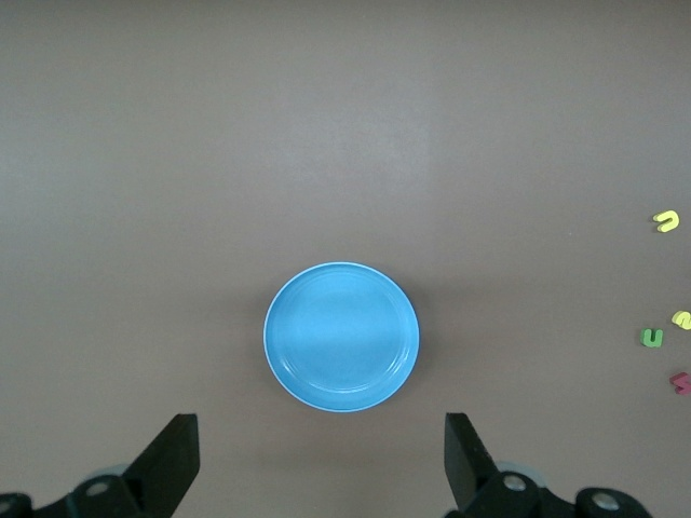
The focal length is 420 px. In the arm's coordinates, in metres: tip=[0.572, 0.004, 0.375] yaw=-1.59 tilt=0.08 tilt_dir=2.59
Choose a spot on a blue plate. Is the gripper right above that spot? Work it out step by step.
Blue plate: at (341, 334)
Going straight down, the gripper lands at: (352, 267)
Offset right in the image: about -0.017 m
Offset up in the image: about -0.089 m
Image right, in the arm's axes = (cos(yaw), sin(yaw)) = (cos(-1.59), sin(-1.59)) = (-0.019, -1.000)
Image up, in the arm's axes = (-sin(yaw), cos(yaw)) = (1.000, -0.019)
Move = offset right * image right + offset up * image up = -0.017 * (-0.019, -1.000) + (-0.089) * (1.000, -0.019) = (-0.089, 0.019) m
New position = tip + move = (0.572, 0.004) + (-0.089, 0.019) = (0.483, 0.023) m
Length of the move = sqrt((-0.089)^2 + 0.019^2) = 0.091 m
Lined up (within 0.02 m)? 0.091 >= 0.02, so no
